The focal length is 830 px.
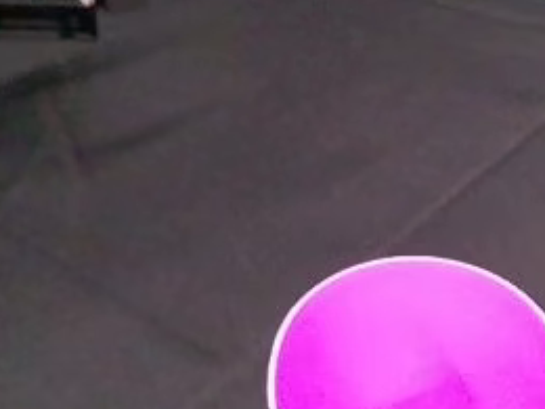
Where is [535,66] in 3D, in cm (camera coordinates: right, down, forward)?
(14.8, -7.8, 44.9)

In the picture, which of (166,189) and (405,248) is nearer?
(405,248)

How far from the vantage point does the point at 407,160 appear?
390mm

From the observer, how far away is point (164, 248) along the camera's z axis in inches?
14.03

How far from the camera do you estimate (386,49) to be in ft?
1.588

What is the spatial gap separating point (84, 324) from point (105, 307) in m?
0.010

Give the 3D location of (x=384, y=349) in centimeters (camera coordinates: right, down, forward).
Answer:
(2.5, 3.2, 18.3)

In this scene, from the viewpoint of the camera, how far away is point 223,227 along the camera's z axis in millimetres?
363

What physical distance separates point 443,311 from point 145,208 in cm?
22.5

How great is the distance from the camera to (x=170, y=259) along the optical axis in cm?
34.9

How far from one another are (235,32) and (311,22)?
0.158 feet

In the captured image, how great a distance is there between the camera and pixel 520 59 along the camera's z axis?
18.02 inches

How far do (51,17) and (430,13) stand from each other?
273 mm

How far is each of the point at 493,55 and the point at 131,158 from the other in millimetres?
211

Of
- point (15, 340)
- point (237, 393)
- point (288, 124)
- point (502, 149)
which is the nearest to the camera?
point (237, 393)

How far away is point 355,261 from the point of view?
0.336 meters

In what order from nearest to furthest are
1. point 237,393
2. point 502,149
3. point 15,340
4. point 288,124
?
point 237,393, point 15,340, point 502,149, point 288,124

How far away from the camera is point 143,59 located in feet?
1.653

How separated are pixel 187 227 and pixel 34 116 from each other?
0.144m

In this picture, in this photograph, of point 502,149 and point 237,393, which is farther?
point 502,149

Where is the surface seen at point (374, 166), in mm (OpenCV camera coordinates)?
(48, -18, 388)

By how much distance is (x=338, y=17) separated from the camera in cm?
52.6

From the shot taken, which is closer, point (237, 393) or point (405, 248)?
point (237, 393)
